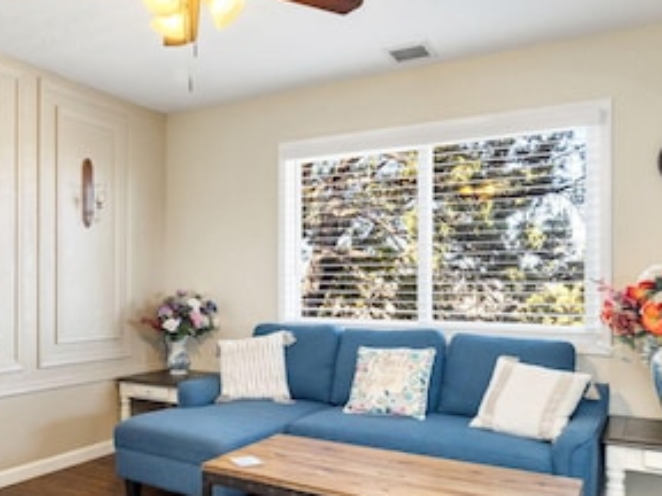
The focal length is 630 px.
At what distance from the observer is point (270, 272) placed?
4.63 meters

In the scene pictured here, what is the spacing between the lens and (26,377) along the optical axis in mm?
3693

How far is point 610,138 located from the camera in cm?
383

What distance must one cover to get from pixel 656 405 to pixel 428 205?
1685 mm

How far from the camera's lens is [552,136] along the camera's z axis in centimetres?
400

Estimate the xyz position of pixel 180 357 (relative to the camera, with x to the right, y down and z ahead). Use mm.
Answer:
(-1164, 840, 4618)

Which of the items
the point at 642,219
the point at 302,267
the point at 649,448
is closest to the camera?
the point at 649,448

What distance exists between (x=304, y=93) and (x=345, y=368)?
6.53 feet

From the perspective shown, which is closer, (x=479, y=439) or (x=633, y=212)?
(x=479, y=439)

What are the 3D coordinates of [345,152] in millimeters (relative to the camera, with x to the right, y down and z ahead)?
(65, -635, 4495)

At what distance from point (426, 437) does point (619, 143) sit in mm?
1962

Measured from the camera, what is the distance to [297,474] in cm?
240

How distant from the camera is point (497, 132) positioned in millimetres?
4075

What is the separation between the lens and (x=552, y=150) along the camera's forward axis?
3983mm

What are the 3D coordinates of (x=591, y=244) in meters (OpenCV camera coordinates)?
(1.41, 0.01, 3.84)

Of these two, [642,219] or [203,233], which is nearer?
[642,219]

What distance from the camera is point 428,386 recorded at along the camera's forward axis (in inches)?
144

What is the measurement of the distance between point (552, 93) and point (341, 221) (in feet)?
4.77

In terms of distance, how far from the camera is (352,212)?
4.46 metres

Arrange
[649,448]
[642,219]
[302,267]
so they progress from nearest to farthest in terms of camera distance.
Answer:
[649,448]
[642,219]
[302,267]

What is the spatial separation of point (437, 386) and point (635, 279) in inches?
46.6

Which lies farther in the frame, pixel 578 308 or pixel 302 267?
pixel 302 267

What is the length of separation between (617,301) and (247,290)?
2.45 meters
